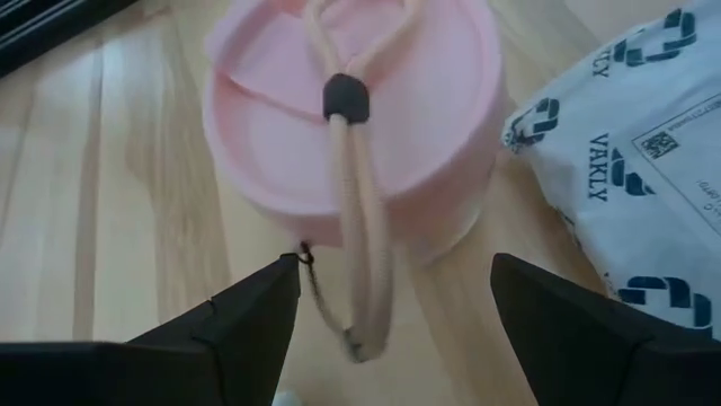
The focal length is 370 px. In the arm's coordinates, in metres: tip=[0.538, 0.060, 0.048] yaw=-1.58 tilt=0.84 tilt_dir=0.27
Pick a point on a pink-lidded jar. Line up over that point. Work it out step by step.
Pink-lidded jar: pixel (355, 118)
Spot straight below the gripper: (397, 268)
Error right in the picture ~ -0.002 m
Error up in the picture ~ 0.030 m
Picture right, in the arm's axes = (cos(yaw), sin(yaw)) = (cos(-1.58), sin(-1.58)) = (-0.009, -1.000)
Picture up, in the arm's axes = (-sin(yaw), cos(yaw)) = (1.000, -0.009)
Move = error right * picture right + error up * picture up = -0.002 * (-0.009, -1.000) + 0.030 * (1.000, -0.009) = (0.030, 0.002) m
Target = tip + move = (0.538, 0.060) + (0.030, 0.002) = (0.568, 0.062) m
Distance to move = sqrt(0.030**2 + 0.002**2) = 0.030 m
Lined up to begin with (within 0.02 m)? 0.030 >= 0.02, so no
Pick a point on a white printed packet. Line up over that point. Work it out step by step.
White printed packet: pixel (631, 169)
Spot straight below the gripper: (397, 268)
Error right in the picture ~ 0.077 m
Error up in the picture ~ 0.033 m
Picture right, in the arm's axes = (cos(yaw), sin(yaw)) = (cos(-1.58), sin(-1.58)) = (-0.009, -1.000)
Picture up, in the arm's axes = (-sin(yaw), cos(yaw)) = (1.000, -0.009)
Move = error right * picture right + error up * picture up = 0.077 * (-0.009, -1.000) + 0.033 * (1.000, -0.009) = (0.032, -0.077) m
Target = tip + move = (0.538, 0.060) + (0.032, -0.077) = (0.570, -0.017) m
Distance to move = sqrt(0.032**2 + (-0.077)**2) = 0.083 m
Lined up to begin with (within 0.02 m)? 0.083 >= 0.02, so no
